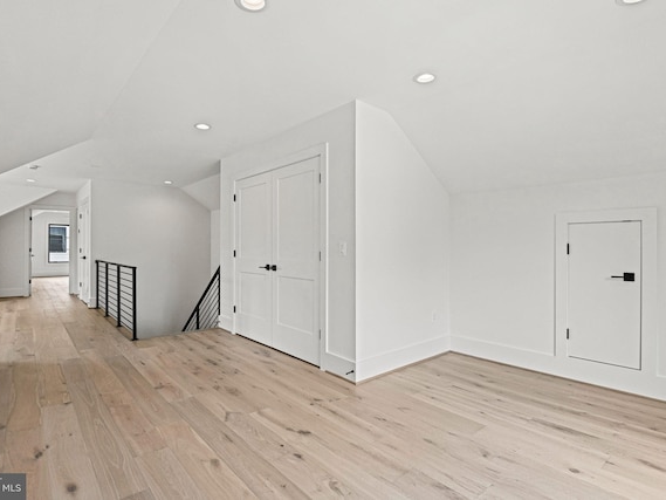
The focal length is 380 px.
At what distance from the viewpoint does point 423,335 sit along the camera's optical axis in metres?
3.81

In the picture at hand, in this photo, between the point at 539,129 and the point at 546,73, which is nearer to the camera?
the point at 546,73

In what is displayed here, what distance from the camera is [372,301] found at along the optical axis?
3.26m

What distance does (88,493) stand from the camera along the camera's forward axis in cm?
165

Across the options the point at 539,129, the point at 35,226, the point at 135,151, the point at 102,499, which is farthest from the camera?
the point at 35,226

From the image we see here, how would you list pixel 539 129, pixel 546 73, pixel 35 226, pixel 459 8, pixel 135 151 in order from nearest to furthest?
pixel 459 8 → pixel 546 73 → pixel 539 129 → pixel 135 151 → pixel 35 226

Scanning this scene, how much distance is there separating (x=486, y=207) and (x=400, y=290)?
1.27 m

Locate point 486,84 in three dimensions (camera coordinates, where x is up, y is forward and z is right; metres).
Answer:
(1.18, 2.76, 1.09)

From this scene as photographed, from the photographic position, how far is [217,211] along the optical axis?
25.5 feet

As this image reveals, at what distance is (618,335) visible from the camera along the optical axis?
312cm

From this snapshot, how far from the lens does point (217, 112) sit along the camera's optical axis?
3.37m

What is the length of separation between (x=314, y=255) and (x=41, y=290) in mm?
8908

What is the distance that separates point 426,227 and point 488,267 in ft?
2.45

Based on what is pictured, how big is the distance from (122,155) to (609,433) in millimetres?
5645

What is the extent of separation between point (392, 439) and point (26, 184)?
322 inches

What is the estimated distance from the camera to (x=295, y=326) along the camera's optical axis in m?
3.77

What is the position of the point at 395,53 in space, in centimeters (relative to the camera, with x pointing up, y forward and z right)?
(123, 239, 39)

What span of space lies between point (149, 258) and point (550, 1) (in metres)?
7.23

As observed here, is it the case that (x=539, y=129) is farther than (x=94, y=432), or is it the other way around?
(x=539, y=129)

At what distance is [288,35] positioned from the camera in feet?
7.07

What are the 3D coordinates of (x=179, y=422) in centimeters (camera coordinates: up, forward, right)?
(-108, 235, -97)

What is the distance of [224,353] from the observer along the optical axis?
3.89m

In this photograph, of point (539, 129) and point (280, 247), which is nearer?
point (539, 129)
